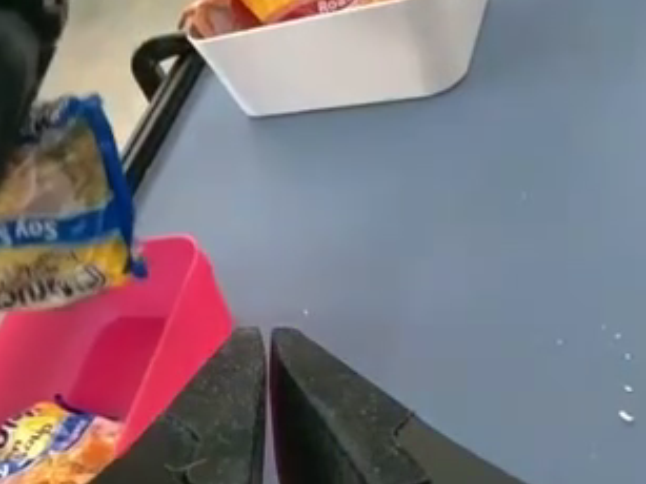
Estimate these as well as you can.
Say how far the spot at pixel (188, 99) is from the spot at pixel (611, 325). Give it in cm. My estimate is 40.8 cm.
Which is the more distant of the spot at pixel (51, 177) and the spot at pixel (628, 245)? The farther one is the spot at pixel (628, 245).
what depth is the spot at pixel (611, 325) at
Give it in cm. Maybe 32.6 cm.
The spot at pixel (283, 320) — depth? Give it in cm. About 39.6 cm.
Tell me how far into the scene the spot at pixel (405, 339) sits, measured from the camera. Give it in cm. The depth is 35.8 cm.
Please compute the straight-line distance between the spot at pixel (405, 339) and the spot at pixel (283, 320). Give it in cm. Close to 7.4 cm.
Compare the spot at pixel (188, 99) with the spot at pixel (74, 455): which one is closer to the camera? Pretty sure it's the spot at pixel (74, 455).
